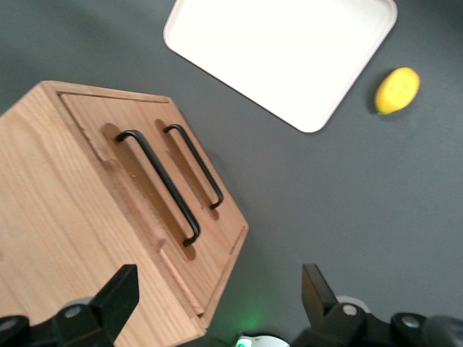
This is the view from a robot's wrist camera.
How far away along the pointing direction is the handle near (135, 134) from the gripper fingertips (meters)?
0.199 m

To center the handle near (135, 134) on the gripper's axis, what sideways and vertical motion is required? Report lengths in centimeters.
11.4 cm to the left and 7.7 cm up

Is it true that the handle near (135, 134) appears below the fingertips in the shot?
no

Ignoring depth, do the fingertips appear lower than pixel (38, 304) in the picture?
no

